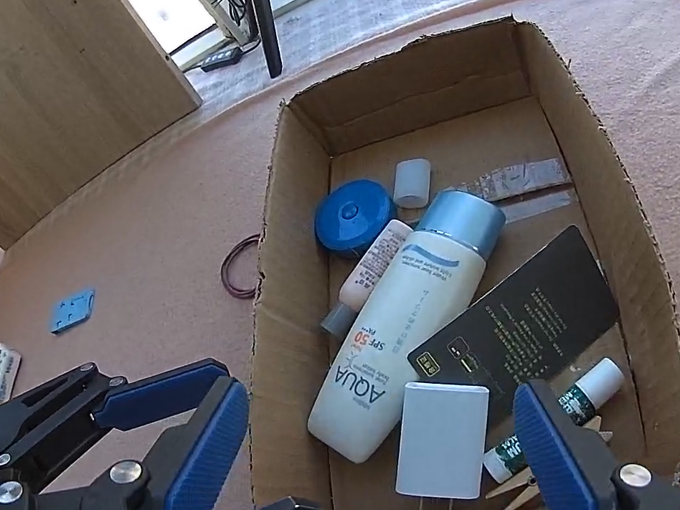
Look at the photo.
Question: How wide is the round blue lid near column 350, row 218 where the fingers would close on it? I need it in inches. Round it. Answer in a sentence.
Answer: For the round blue lid near column 350, row 218, the width is 2 in.

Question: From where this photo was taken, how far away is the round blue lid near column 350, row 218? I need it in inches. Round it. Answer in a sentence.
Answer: The distance from the camera to the round blue lid near column 350, row 218 is 10 in.

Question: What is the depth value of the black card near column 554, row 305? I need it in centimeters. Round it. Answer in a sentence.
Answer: The black card near column 554, row 305 appears at a camera distance of 19 cm.

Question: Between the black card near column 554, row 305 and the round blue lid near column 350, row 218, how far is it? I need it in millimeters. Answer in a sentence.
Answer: The Euclidean distance from the round blue lid near column 350, row 218 to the black card near column 554, row 305 measures 127 mm.

